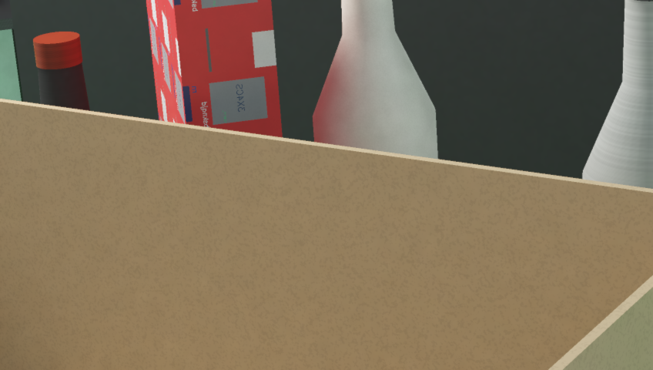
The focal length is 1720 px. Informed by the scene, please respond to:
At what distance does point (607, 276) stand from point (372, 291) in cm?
13.9

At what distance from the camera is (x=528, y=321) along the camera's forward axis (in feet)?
2.83

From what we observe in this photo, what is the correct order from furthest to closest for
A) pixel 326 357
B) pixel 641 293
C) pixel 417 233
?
pixel 326 357
pixel 417 233
pixel 641 293

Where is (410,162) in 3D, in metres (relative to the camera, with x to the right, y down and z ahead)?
(0.042, -0.011, 0.871)

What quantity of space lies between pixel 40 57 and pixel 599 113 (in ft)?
1.47

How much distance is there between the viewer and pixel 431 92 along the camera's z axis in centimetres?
140.4

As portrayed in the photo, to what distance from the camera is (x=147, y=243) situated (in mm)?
991

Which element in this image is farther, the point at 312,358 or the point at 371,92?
the point at 371,92

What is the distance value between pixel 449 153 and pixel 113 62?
0.36m

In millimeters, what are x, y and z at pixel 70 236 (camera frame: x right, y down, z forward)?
(-152, 30, 1024)

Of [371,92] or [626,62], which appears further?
[371,92]

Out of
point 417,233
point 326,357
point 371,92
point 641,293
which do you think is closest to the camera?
point 641,293

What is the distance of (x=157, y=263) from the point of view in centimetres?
99.2

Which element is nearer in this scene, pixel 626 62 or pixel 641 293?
pixel 641 293

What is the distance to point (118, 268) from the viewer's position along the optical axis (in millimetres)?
1010

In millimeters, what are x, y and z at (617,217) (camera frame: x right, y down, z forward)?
(138, 15, 815)

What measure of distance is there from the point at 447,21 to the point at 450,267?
0.53 metres

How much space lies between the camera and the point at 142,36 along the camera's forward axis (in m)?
1.57

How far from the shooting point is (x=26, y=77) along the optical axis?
167.6cm

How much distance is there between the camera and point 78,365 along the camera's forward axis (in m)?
1.06

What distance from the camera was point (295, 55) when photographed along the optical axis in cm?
147.4

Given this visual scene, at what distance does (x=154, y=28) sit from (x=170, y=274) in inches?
7.50
